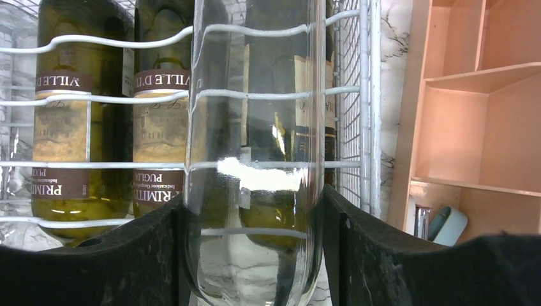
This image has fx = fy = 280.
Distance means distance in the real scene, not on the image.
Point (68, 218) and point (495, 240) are 26.7 cm apart.
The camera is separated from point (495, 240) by 3.5 cm.
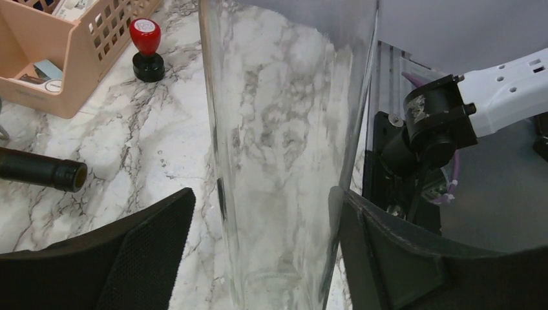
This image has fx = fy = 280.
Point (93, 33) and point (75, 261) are 35.6 cm apart.
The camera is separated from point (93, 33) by 32.3 cm.
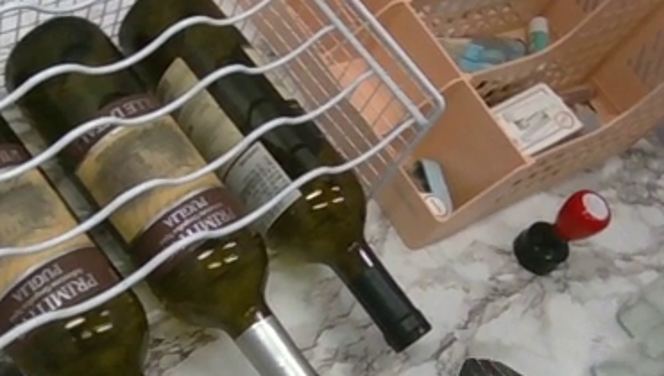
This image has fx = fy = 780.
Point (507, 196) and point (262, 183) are 23.3 cm apart.
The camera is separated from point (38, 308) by 37.5 cm.
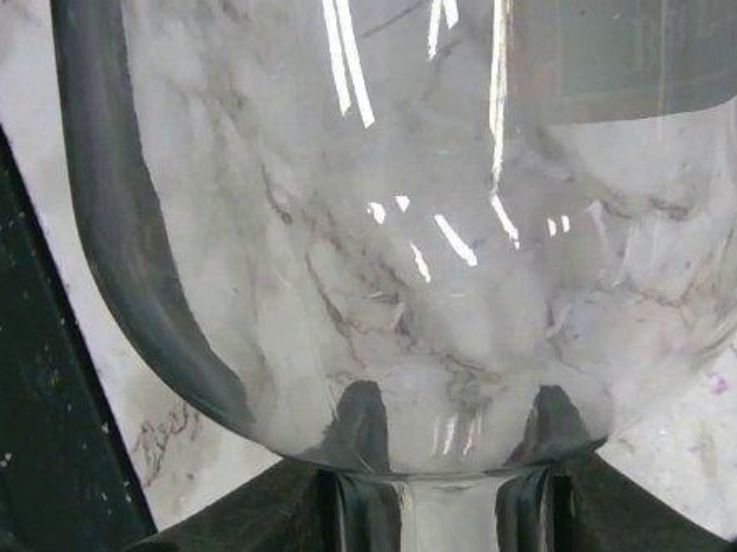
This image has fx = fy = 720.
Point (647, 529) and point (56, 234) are 23.5 cm apart.
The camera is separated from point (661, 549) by 6.8 cm.
